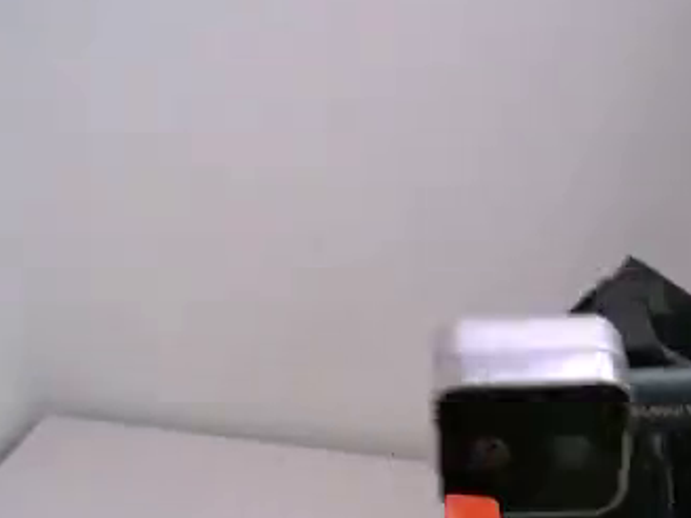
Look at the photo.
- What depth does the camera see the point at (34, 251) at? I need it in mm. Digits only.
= 962
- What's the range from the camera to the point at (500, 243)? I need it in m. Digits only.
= 0.912
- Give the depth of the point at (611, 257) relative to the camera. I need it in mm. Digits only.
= 902
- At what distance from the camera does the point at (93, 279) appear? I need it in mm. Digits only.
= 966
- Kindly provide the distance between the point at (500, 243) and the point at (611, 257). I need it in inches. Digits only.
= 5.0
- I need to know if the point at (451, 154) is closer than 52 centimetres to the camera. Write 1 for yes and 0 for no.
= 0
